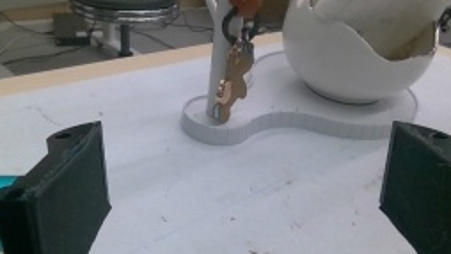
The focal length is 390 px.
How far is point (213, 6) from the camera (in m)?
0.291
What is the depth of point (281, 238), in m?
0.228
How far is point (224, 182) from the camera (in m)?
0.266
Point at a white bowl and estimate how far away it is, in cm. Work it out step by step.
Pixel: (338, 64)
Endpoints: (289, 8), (416, 81)
Span in pixels = √((416 - 289)² + (81 - 8)²) = 146 px
True span ≈ 12.5 cm
Distance from the camera = focal length · true span / span in pixels = 390 · 12.5 / 146 = 33.4 cm
